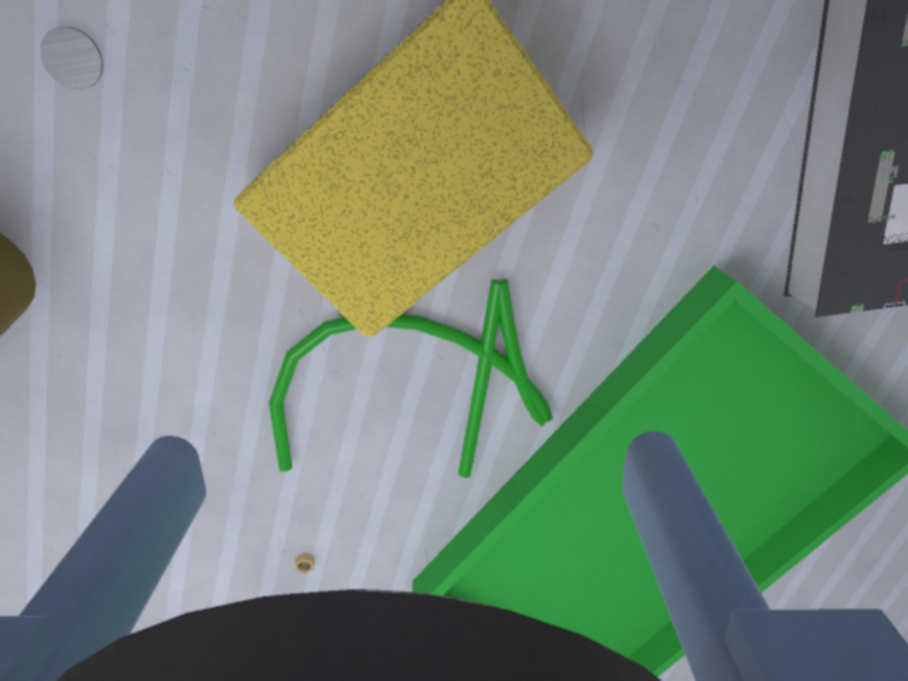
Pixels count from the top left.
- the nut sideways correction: left: 73 millimetres
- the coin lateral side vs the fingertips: left
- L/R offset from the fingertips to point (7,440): left: 203 millimetres
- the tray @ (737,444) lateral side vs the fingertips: right
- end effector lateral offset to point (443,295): right: 4 millimetres
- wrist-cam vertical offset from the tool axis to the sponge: up: 48 millimetres
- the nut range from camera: 344 millimetres
